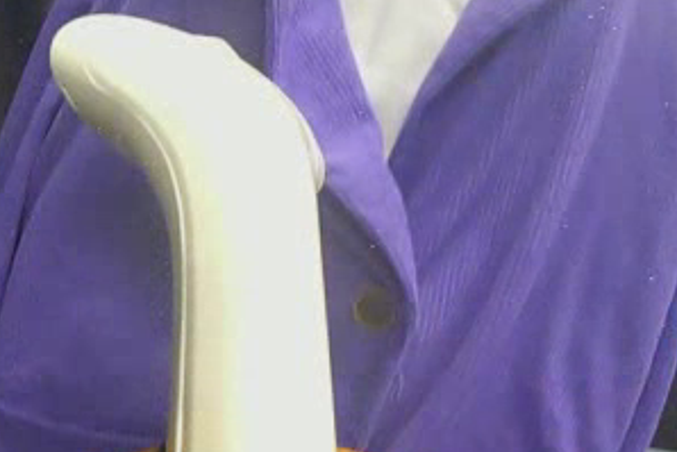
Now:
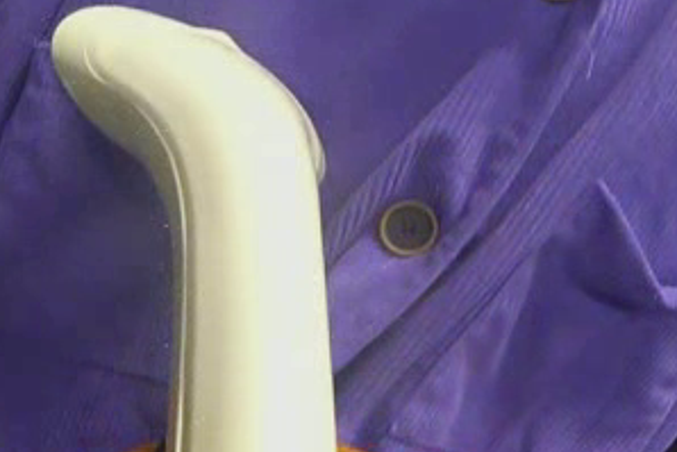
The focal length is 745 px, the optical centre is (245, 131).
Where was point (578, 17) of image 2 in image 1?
[394, 338]
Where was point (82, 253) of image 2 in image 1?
out of view
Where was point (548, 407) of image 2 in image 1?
out of view
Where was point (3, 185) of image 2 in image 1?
out of view
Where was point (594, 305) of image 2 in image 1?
out of view
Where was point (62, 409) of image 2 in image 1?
out of view
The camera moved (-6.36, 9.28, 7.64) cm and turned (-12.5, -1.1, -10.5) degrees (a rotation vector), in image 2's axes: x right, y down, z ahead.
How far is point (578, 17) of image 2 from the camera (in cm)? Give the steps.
Same point in image 1: (394, 338)
Lens distortion: too large to triangulate
Depth: about 25.0 cm
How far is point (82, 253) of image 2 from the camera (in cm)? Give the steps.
Same point in image 1: out of view, so can't triangulate
Depth: about 29.8 cm
